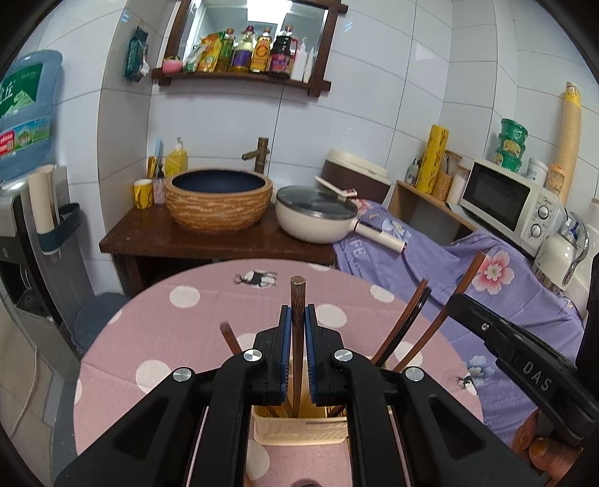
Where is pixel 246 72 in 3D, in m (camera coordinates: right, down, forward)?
(-0.207, -0.706, 0.682)

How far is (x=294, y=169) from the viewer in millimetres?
1031

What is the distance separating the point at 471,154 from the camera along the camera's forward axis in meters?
0.823

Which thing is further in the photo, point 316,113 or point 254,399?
point 316,113

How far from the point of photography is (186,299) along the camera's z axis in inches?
17.67

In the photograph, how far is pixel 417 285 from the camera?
69.5 centimetres

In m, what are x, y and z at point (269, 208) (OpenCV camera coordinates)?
(-0.126, -0.181, 0.953)

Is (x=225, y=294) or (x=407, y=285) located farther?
(x=407, y=285)

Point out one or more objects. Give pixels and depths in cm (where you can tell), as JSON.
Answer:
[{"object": "microwave", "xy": [509, 202]}, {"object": "round pink table", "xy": [180, 337], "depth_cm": 36.3}, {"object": "cream utensil basket", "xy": [300, 431], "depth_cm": 18.6}, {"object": "lidded pan", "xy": [318, 212], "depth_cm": 67.9}, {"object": "brown wooden chopstick", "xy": [298, 296], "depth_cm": 11.5}, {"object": "woven basin", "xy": [219, 199], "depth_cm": 59.9}]

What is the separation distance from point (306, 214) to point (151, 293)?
0.474m

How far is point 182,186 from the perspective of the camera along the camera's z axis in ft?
2.479

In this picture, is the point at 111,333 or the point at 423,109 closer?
the point at 111,333

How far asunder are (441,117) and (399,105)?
1.010 ft

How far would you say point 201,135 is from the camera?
0.849 m

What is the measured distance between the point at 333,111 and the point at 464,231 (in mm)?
828

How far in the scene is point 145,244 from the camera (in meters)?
0.584

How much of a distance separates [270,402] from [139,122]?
106.1 centimetres

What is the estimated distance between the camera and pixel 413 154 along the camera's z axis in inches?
43.12
